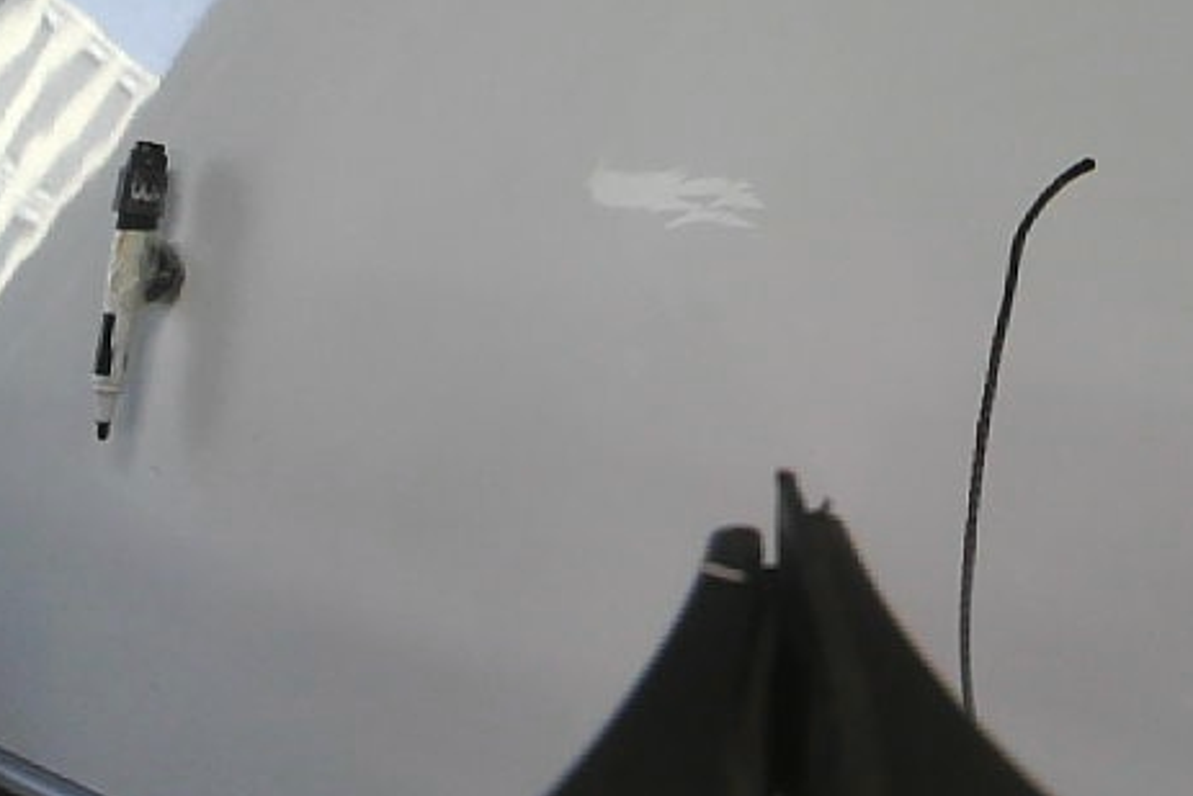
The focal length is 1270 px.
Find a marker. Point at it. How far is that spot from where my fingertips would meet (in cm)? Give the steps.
Where the fingertips would meet: pixel (791, 620), depth ~ 11.7 cm
Marker: pixel (140, 191), depth ~ 58.6 cm
Forward = object depth - fingertip depth = 58.6 - 11.7 = 46.9 cm
Right of the fingertips ~ -28.7 cm
Down from the fingertips ~ -6.9 cm
Distance = sqrt(forward**2 + right**2 + down**2) = sqrt(46.9**2 + (-28.7)**2 + (-6.9)**2) = 55.4 cm
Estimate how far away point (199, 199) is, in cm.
60.4
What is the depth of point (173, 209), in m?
0.61
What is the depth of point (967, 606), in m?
0.43
